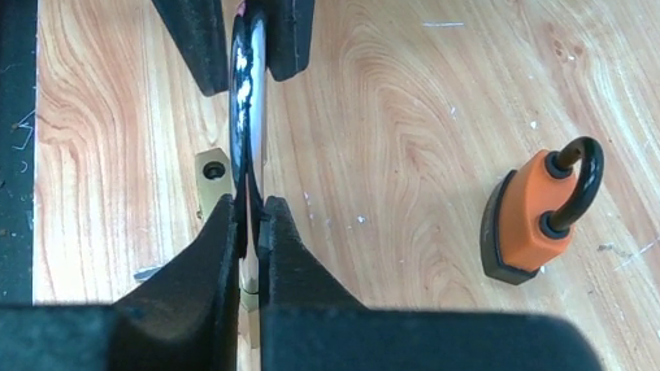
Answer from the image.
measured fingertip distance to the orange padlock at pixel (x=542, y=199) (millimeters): 121
